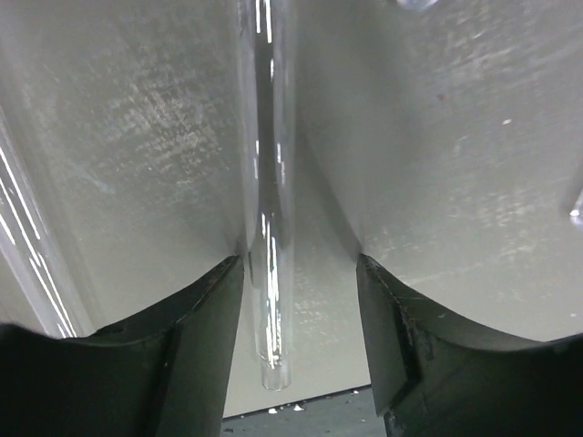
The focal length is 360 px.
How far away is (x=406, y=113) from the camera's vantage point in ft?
0.380

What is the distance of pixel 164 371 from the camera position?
65mm

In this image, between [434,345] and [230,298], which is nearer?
[434,345]

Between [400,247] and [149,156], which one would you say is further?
[400,247]

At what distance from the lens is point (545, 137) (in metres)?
0.119

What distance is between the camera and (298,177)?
13.0 centimetres

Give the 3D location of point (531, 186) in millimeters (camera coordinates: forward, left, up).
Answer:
(130, -87, 12)

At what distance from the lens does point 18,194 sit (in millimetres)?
137

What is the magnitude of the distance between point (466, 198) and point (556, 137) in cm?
3.4

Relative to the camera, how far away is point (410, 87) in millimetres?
111

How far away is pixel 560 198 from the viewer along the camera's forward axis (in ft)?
0.435

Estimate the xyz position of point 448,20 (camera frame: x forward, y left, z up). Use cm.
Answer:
(10.0, -4.3, 5.7)

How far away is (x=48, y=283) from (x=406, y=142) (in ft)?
0.554

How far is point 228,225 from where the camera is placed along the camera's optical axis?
0.469 ft

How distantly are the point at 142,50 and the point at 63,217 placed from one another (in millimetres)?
78

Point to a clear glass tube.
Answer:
(271, 273)

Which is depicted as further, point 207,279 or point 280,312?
point 280,312

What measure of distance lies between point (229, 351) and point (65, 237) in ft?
0.288
